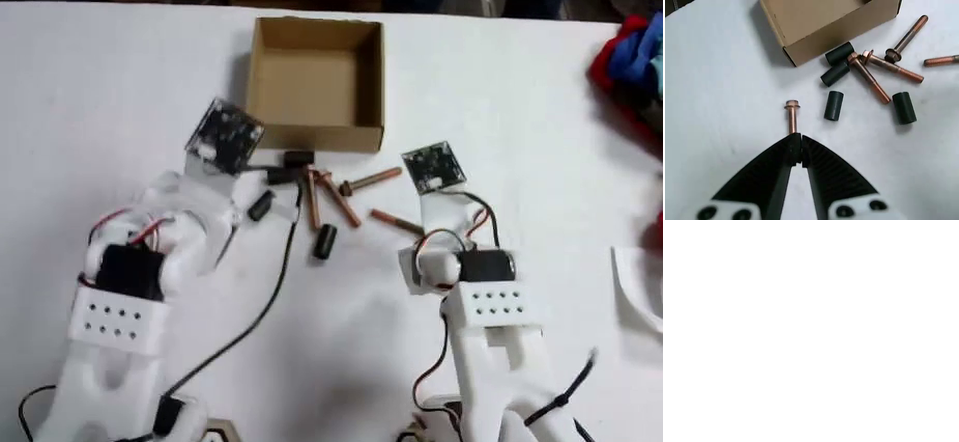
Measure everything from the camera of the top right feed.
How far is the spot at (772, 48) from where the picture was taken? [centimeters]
30 cm
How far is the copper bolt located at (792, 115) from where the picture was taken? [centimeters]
26 cm
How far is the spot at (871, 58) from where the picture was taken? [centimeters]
25 cm
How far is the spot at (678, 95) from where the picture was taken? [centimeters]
31 cm
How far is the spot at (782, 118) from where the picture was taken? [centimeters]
27 cm
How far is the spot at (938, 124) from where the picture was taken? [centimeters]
23 cm
